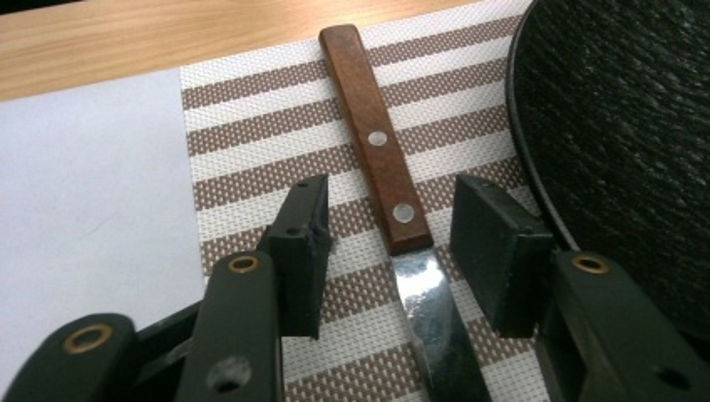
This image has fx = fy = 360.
**Question:** Between the striped placemat at (252, 126) and the dark plate at (620, 126), how far is it? Don't use digits.
**Answer:** One hundred twenty-three millimetres.

**Question:** How much depth separates the point at (662, 216) from the striped placemat at (252, 126)? Don't use digits.
**Answer:** Thirty-four millimetres.

**Question:** Where along the depth axis is the dark plate at (620, 126), counting from the camera? Don't use digits.
**Answer:** One hundred fourteen millimetres.

**Question:** Work out which of the point at (149, 349) and the knife at (380, 171) is closer to the camera.
**Answer:** The point at (149, 349).

**Question:** What's the z-distance of the point at (401, 213) from the camera? Don't use digits.
**Answer:** One hundred five millimetres.

